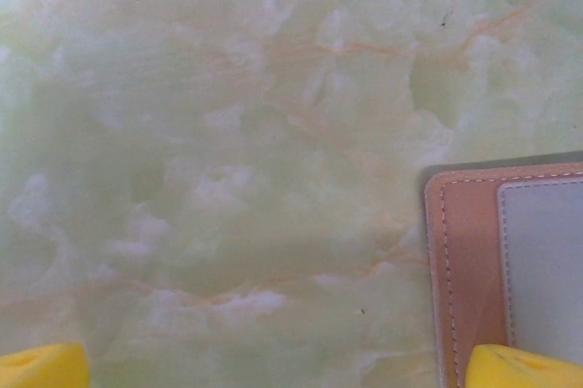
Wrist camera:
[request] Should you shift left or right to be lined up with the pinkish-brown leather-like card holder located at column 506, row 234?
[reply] With the gripper as reference, the pinkish-brown leather-like card holder sits to the right.
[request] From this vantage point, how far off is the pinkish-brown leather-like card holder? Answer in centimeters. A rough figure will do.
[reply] In camera coordinates, the pinkish-brown leather-like card holder has a depth of 10 centimetres.
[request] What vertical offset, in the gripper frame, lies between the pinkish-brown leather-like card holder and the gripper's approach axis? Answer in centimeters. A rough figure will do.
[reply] In the wrist view, the vertical jog that puts the tool tip in line with the pinkish-brown leather-like card holder is 2 centimetres up.
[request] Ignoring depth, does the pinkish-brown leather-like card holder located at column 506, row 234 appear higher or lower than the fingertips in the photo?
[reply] The pinkish-brown leather-like card holder located at column 506, row 234 is higher in the photo.
